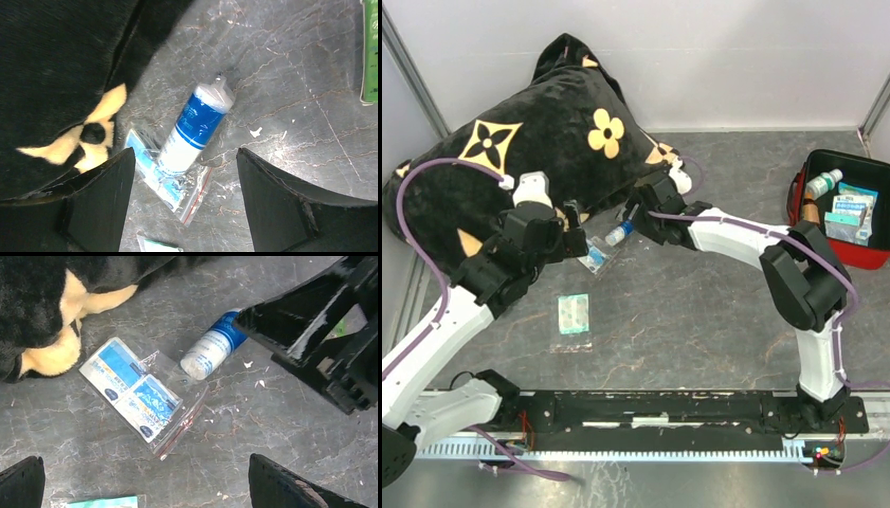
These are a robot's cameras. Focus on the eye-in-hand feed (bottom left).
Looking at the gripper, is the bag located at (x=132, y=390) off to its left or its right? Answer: left
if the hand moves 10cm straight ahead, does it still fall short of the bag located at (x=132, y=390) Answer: yes
